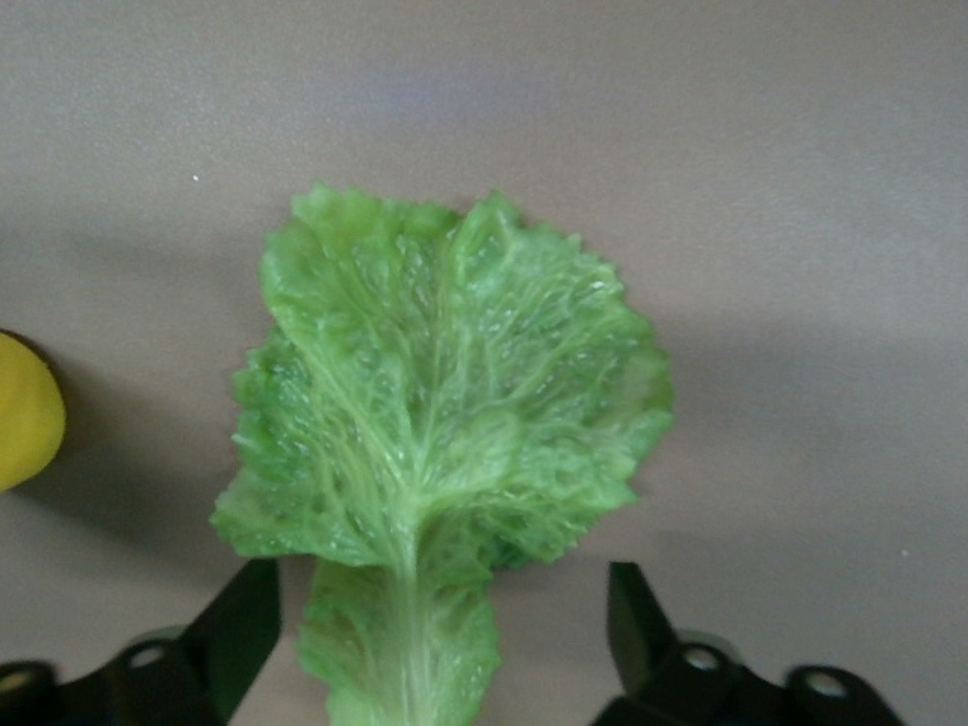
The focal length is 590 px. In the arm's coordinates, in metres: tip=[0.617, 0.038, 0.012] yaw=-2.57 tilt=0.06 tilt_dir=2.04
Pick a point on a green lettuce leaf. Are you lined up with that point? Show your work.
Green lettuce leaf: pixel (437, 424)
Spot straight below the gripper: (449, 578)
Offset right in the image ≈ -0.002 m
Offset up in the image ≈ 0.047 m
Image right, in the arm's axes = (cos(yaw), sin(yaw)) = (cos(-2.57), sin(-2.57)) = (-0.841, -0.541)
Image up, in the arm's axes = (-sin(yaw), cos(yaw)) = (0.541, -0.841)
Move = offset right × image right + offset up × image up = -0.002 × (-0.841, -0.541) + 0.047 × (0.541, -0.841) = (0.027, -0.038) m
Goal = tip + move = (0.617, 0.038) + (0.027, -0.038) = (0.644, 0.000) m
Length of the move = √(0.027² + (-0.038)²) = 0.047 m
Lined up (within 0.02 m)? 0.047 ≥ 0.02, so no
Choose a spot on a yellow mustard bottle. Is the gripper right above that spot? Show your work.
Yellow mustard bottle: pixel (27, 409)
Spot straight below the gripper: (449, 578)
Offset right in the image ≈ -0.111 m
Offset up in the image ≈ 0.051 m
Image right, in the arm's axes = (cos(yaw), sin(yaw)) = (cos(-2.57), sin(-2.57)) = (-0.841, -0.541)
Image up, in the arm's axes = (-sin(yaw), cos(yaw)) = (0.541, -0.841)
Move = offset right × image right + offset up × image up = -0.111 × (-0.841, -0.541) + 0.051 × (0.541, -0.841) = (0.121, 0.017) m
Goal = tip + move = (0.617, 0.038) + (0.121, 0.017) = (0.738, 0.055) m
Length of the move = √(0.121² + 0.017²) = 0.122 m
Lined up (within 0.02 m)? 0.122 ≥ 0.02, so no
